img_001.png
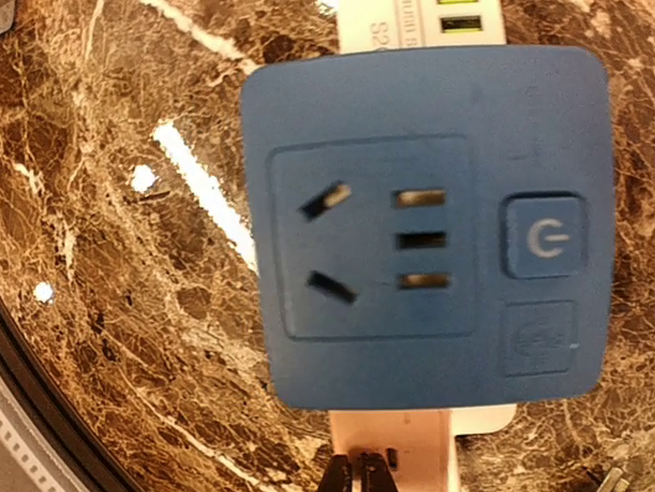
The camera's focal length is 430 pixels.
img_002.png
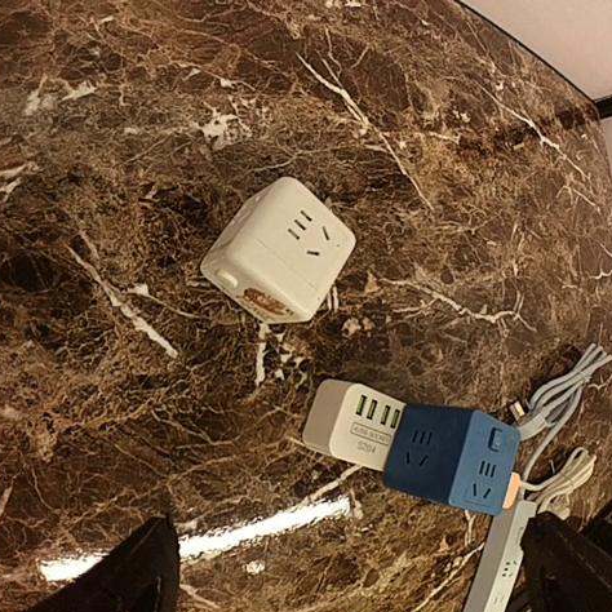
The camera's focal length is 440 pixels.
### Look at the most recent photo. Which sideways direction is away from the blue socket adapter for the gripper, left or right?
left

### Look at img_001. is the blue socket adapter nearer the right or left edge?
right

